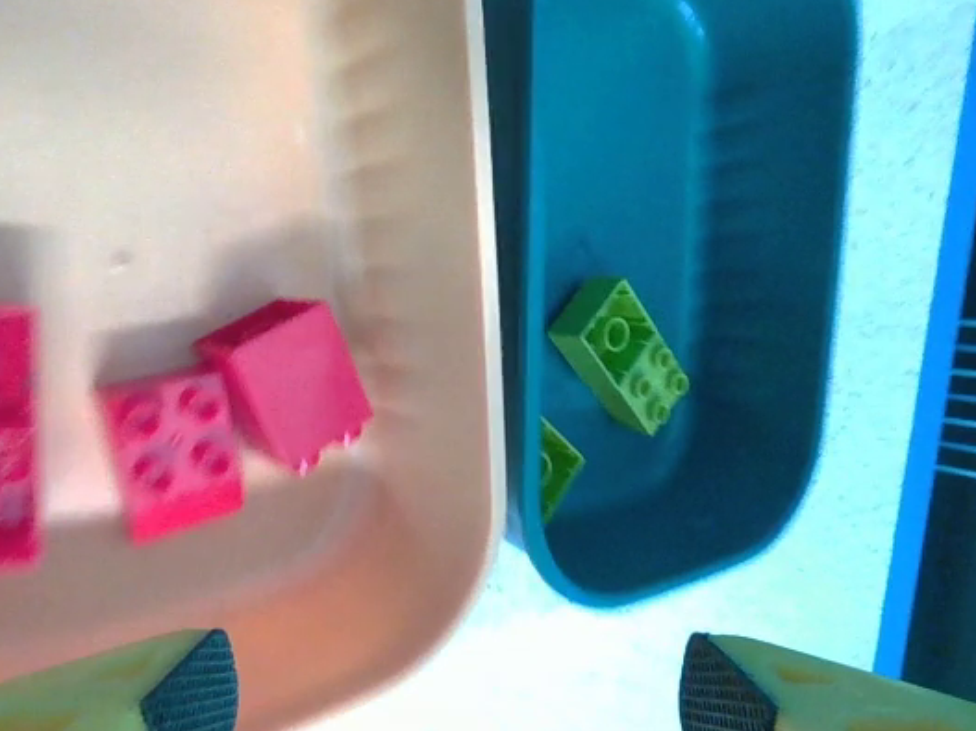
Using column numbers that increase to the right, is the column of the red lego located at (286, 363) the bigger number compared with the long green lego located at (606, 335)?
no
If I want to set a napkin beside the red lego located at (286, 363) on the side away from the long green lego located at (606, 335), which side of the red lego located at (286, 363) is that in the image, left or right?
left
